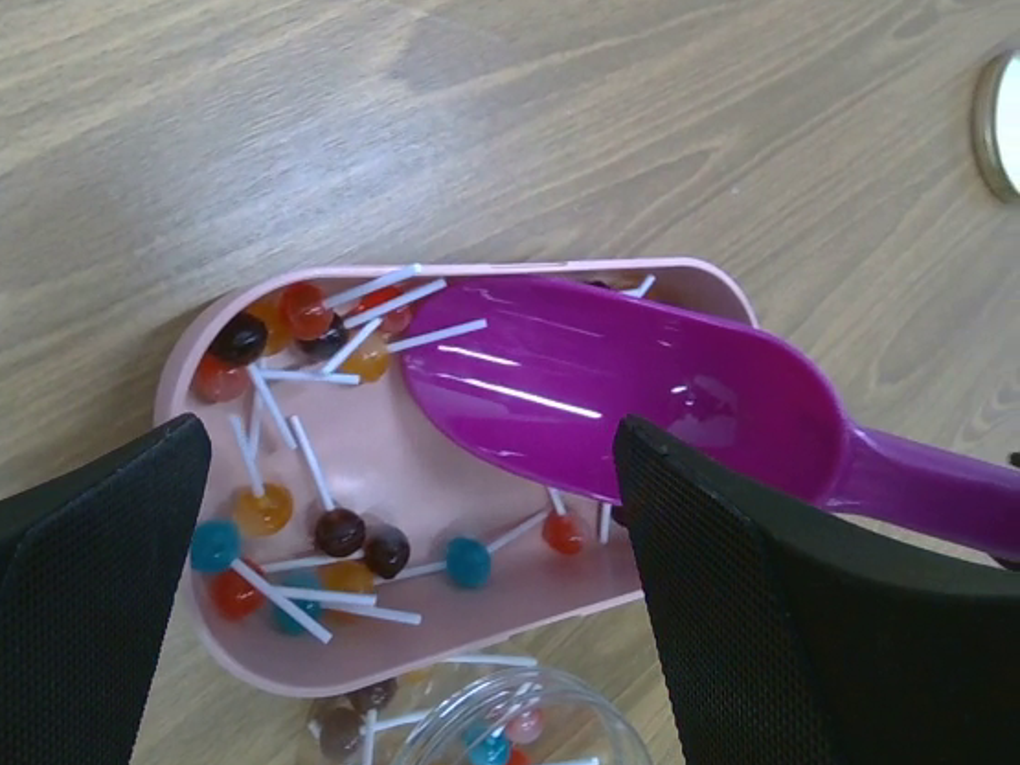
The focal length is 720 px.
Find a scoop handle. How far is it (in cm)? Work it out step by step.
Position in the image: (960, 499)
Edge pixels: (922, 531), (945, 451)
Span in pixels = √((945 - 922)² + (531 - 451)²) = 83 px
Real span ≈ 2.2 cm
Depth = focal length · real span / span in pixels = 720 · 2.2 / 83 = 19.1 cm
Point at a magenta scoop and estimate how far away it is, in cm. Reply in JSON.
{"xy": [532, 392], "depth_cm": 21.9}
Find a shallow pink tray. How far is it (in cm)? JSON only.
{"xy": [388, 462], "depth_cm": 22.2}
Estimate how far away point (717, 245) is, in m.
0.291
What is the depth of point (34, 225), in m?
0.177
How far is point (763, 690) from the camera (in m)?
0.082
